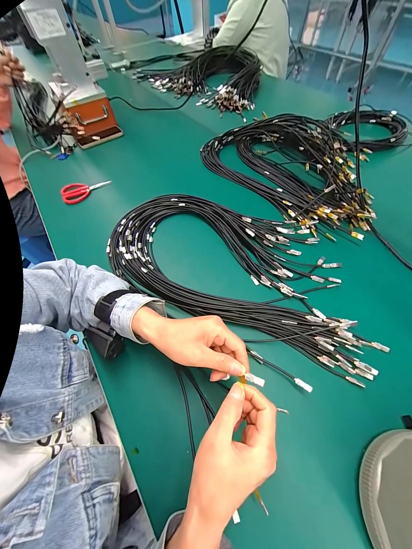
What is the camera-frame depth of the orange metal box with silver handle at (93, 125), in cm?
73.2
